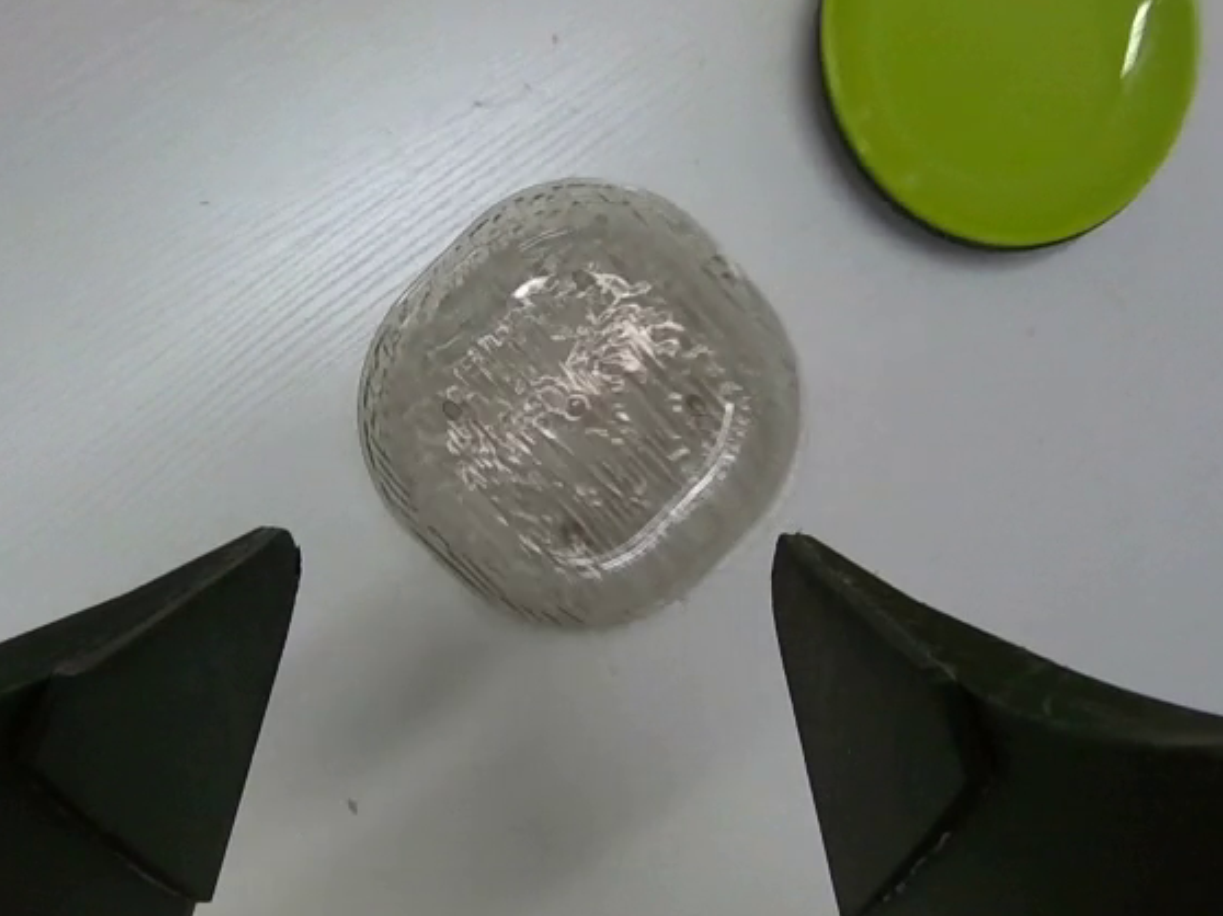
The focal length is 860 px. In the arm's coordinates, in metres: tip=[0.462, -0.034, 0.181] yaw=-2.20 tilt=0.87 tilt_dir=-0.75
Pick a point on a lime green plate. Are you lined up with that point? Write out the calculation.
Lime green plate: pixel (1007, 58)
Where the gripper would land, going straight down: (485, 491)
Offset right in the image ≈ 0.198 m
Offset up in the image ≈ 0.165 m
Image right, in the arm's axes = (cos(yaw), sin(yaw)) = (cos(-2.20), sin(-2.20)) = (-0.589, -0.808)
Image up, in the arm's axes = (-sin(yaw), cos(yaw)) = (0.808, -0.589)
Move = offset right × image right + offset up × image up = 0.198 × (-0.589, -0.808) + 0.165 × (0.808, -0.589) = (0.017, -0.257) m
New position = tip + move = (0.462, -0.034) + (0.017, -0.257) = (0.479, -0.291) m
Distance to move = √(0.017² + (-0.257)²) = 0.258 m
Lined up (within 0.02 m)? 0.258 ≥ 0.02, so no
